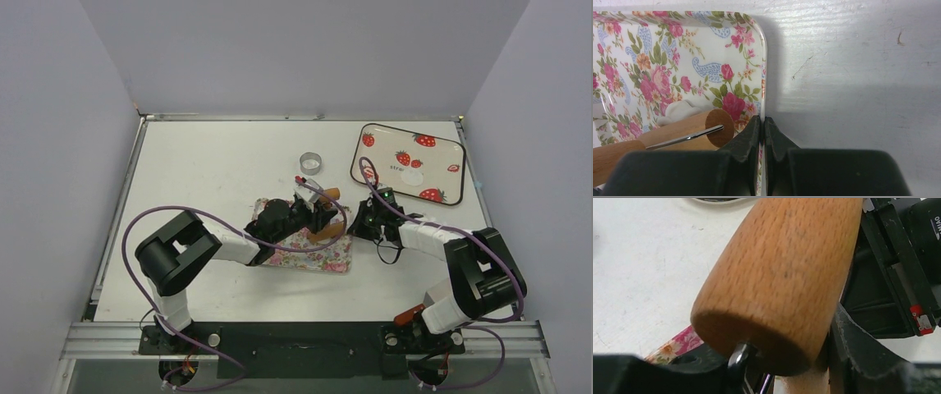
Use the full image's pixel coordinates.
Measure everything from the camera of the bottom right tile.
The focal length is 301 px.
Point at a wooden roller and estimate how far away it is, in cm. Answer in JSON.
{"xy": [786, 259], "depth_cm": 7.0}
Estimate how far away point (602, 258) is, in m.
0.266
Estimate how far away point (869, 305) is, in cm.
21.6
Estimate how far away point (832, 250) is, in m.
0.077
